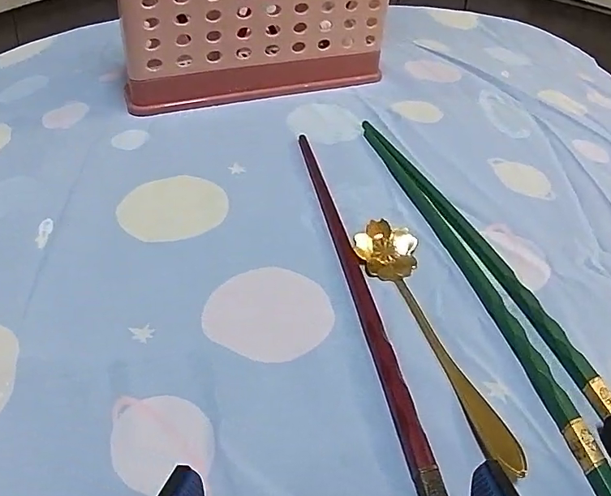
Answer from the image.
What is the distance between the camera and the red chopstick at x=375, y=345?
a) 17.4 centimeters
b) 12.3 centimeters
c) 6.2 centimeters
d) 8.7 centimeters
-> a)
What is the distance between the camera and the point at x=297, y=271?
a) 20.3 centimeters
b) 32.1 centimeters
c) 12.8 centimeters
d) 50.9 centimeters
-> a)
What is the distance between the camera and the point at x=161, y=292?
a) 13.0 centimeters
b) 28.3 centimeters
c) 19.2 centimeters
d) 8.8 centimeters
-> c)
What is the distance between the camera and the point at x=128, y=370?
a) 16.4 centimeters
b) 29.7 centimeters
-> a)
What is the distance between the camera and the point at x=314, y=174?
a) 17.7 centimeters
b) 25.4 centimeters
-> b)
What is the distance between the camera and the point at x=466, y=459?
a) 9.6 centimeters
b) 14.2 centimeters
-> b)
